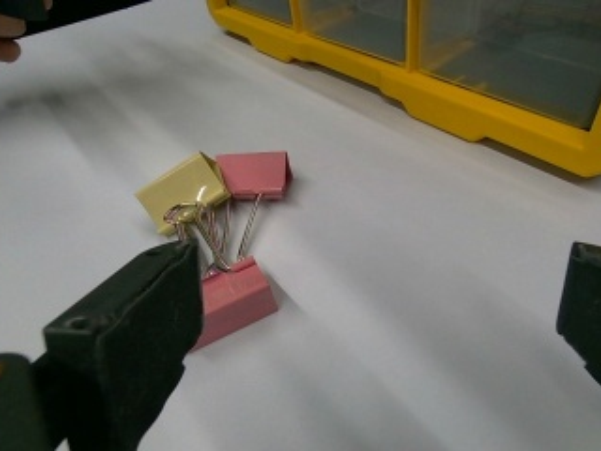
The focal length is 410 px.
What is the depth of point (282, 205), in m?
0.227
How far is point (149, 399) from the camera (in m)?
0.068
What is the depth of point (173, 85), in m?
0.350
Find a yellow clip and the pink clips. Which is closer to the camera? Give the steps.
Yellow clip: at (184, 188), depth ≈ 21.2 cm
Pink clips: at (233, 303), depth ≈ 16.4 cm
Comparison: 16.4 < 21.2
Closer to the camera: pink clips
